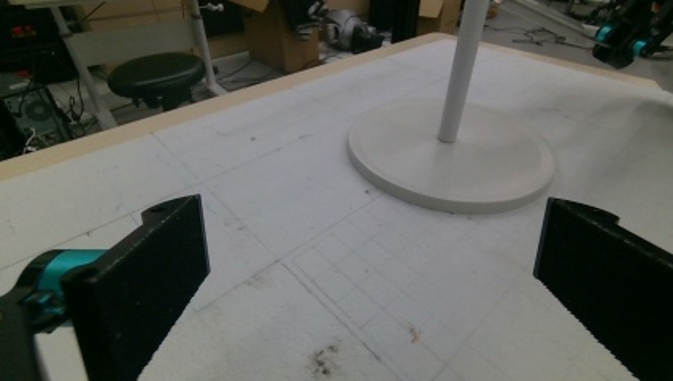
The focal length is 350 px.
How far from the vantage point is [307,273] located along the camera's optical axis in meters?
0.242

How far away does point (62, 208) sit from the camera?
0.975ft

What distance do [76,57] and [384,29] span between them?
2.288 metres

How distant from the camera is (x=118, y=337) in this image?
5.9 cm

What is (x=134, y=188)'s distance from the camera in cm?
31.9

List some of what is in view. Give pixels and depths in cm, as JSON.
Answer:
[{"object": "stand", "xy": [453, 156], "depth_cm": 34.0}]

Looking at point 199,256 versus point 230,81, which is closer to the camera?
point 199,256

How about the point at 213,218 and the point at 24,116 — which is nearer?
the point at 213,218

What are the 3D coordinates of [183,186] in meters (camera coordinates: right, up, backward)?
(-0.144, 0.004, -0.322)

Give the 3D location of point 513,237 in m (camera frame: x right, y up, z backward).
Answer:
(0.139, -0.037, -0.270)

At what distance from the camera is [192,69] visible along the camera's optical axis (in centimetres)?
117.9

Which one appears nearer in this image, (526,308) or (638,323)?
(638,323)

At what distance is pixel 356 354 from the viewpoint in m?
0.197

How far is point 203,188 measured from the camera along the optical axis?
319 millimetres

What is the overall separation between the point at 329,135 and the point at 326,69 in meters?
0.221

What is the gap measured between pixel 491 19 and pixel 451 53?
3.244 metres

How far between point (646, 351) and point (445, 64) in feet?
1.941

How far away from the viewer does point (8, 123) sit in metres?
1.261
